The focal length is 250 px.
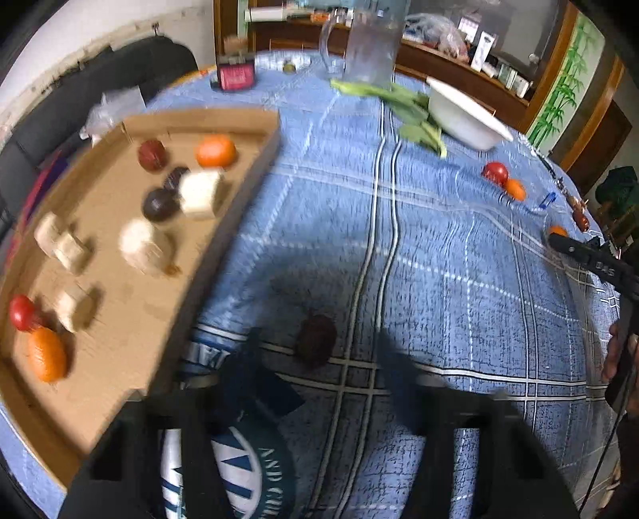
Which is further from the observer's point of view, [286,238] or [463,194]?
[463,194]

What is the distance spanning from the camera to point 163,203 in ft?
0.455

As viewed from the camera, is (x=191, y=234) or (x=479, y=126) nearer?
(x=191, y=234)

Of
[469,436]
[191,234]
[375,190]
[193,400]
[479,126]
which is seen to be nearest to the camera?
[193,400]

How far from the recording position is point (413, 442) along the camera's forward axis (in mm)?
102

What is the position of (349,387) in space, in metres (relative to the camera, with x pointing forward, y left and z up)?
(0.117, -0.016, -0.062)

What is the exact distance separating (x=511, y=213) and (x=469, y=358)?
0.184 m

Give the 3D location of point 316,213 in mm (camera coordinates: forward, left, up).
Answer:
(172, 1, 39)

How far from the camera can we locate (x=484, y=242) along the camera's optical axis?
176mm

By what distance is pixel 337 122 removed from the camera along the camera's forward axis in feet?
0.792

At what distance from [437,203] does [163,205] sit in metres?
0.215

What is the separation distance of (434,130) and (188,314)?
338mm

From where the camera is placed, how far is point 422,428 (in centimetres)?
6.0

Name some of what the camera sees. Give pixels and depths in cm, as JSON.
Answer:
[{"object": "brown cardboard tray", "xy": [244, 188], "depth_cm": 14.0}, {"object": "dark wrinkled date", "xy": [316, 345], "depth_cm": 11.4}]

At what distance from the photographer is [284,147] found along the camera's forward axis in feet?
0.679

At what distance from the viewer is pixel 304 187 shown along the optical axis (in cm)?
18.5

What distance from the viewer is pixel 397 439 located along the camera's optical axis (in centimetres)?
10.2

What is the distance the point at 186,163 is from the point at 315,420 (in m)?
0.221
